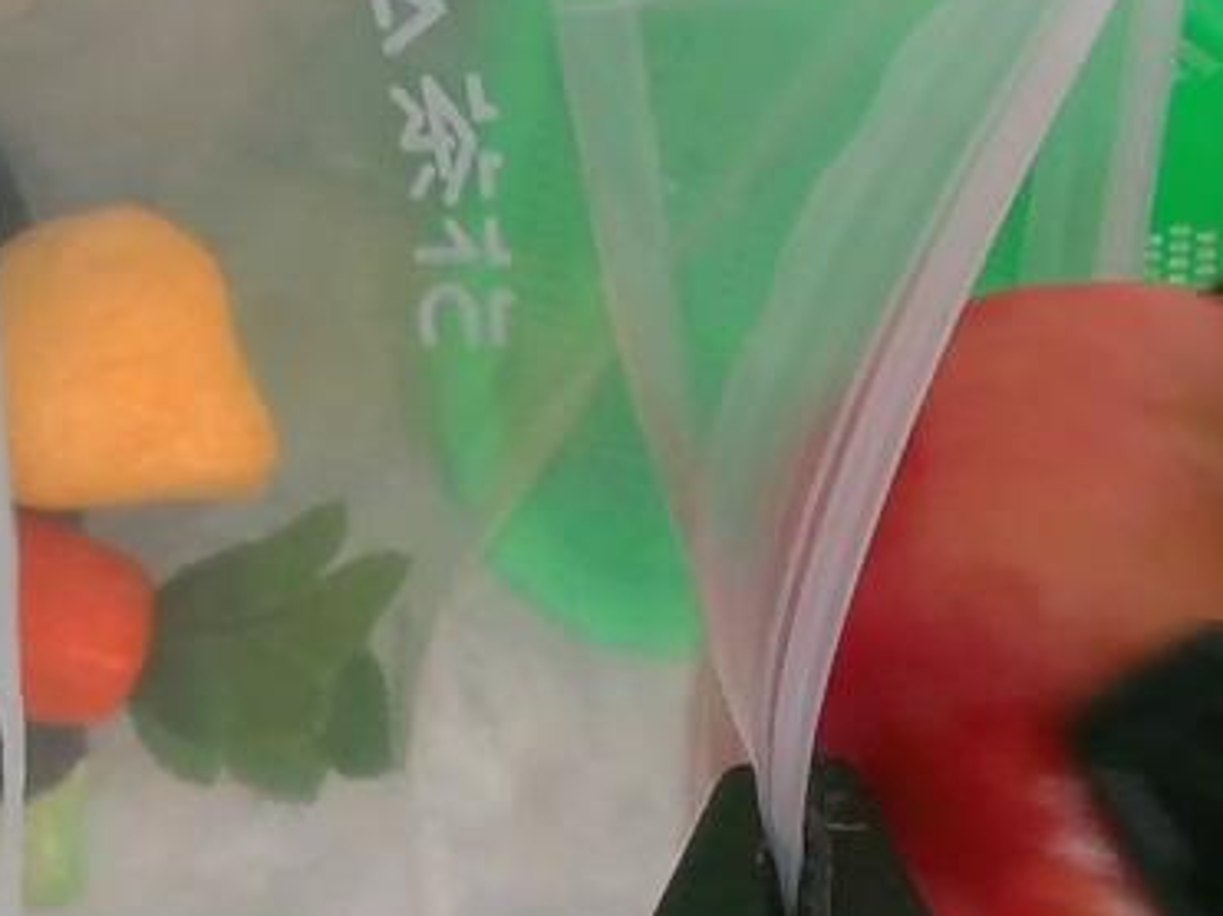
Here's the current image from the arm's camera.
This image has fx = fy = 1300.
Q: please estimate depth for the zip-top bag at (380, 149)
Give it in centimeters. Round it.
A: Somewhere near 35 centimeters.
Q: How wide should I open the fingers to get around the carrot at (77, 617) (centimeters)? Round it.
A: That'd be about 3 centimeters.
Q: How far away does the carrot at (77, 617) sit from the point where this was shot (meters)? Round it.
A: Roughly 0.28 meters.
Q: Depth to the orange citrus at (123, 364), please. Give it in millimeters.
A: It's roughly 261 millimeters from the lens.
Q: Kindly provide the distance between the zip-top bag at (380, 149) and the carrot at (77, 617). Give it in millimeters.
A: approx 143 millimeters
